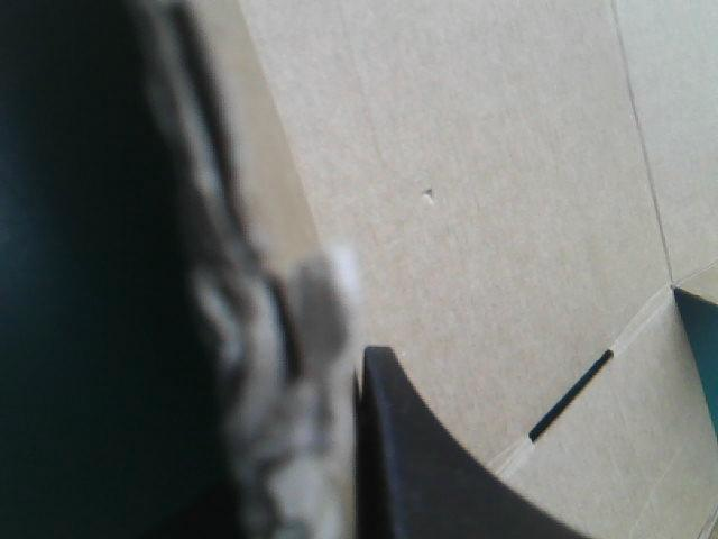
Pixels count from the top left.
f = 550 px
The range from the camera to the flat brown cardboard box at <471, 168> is 20 cm.
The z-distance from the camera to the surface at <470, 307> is 19 cm.
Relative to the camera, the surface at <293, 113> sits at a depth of 16 cm.
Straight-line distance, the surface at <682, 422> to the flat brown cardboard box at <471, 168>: 16 cm.
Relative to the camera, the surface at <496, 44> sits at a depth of 21 cm.
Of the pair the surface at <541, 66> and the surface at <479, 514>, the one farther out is the surface at <541, 66>.
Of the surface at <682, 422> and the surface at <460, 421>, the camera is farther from the surface at <682, 422>.
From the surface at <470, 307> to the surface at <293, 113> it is 9 cm.
